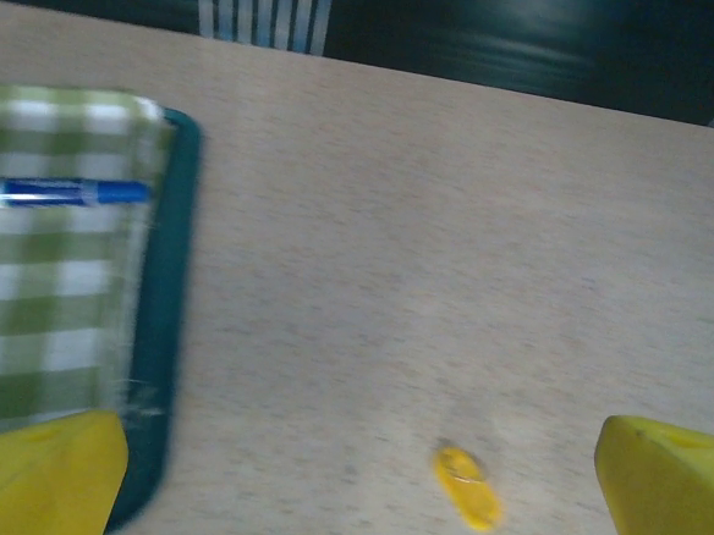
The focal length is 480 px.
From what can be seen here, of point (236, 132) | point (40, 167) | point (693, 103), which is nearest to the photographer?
point (40, 167)

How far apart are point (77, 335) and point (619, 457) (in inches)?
11.00

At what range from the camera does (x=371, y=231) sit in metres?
0.376

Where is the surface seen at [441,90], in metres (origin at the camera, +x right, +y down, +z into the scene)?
(0.091, -0.188, 0.506)

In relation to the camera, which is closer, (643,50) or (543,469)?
(543,469)

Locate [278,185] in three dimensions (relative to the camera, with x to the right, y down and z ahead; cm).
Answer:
(-6.3, -6.6, 38.2)

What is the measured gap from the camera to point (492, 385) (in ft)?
1.059

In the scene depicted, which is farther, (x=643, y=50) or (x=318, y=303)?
(x=643, y=50)

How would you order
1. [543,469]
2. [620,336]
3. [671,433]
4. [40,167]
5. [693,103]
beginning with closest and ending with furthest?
[671,433] → [543,469] → [40,167] → [620,336] → [693,103]

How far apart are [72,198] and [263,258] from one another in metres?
0.132

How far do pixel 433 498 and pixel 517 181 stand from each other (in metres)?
0.298

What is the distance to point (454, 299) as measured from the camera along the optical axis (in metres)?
0.356

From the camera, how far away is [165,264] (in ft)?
1.028

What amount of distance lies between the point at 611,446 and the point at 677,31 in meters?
0.562

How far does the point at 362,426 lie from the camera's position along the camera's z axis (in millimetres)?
288

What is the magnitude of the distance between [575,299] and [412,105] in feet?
0.802

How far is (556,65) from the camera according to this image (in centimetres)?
51.3

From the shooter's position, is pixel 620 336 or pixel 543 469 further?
pixel 620 336

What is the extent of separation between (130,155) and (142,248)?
0.285ft

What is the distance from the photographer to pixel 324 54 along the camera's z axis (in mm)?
491

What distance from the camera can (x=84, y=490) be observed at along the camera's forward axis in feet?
0.268

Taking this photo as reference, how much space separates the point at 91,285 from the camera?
0.950ft

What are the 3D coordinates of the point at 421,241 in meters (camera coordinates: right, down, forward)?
(0.051, -0.021, 0.381)
